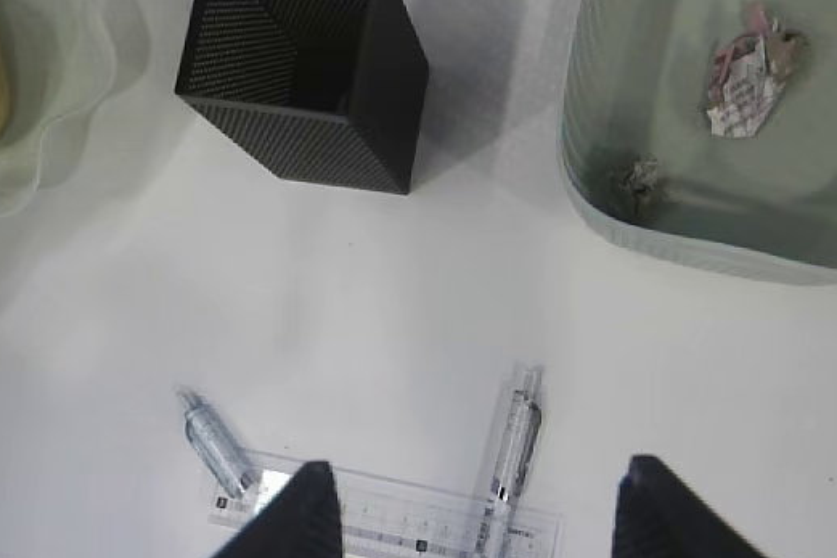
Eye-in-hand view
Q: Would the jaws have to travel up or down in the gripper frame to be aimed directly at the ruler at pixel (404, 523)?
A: Down.
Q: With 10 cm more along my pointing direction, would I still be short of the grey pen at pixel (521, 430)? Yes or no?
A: Yes.
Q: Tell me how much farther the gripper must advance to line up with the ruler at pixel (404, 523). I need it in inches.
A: 8.0 in.
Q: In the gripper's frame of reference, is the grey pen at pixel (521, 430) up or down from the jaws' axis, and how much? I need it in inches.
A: 5.2 in down.
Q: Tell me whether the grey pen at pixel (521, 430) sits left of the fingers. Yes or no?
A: No.
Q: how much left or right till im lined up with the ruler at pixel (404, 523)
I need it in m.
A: 0.030 m to the left.
